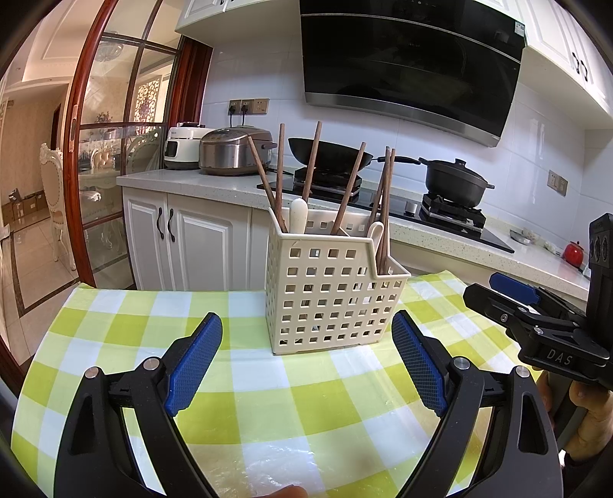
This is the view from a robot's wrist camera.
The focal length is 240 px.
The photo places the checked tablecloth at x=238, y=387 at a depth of 19.8 cm.
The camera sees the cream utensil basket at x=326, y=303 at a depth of 22.8 cm.
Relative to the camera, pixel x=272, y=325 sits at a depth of 24.3 cm.
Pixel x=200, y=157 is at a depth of 83.0 cm.
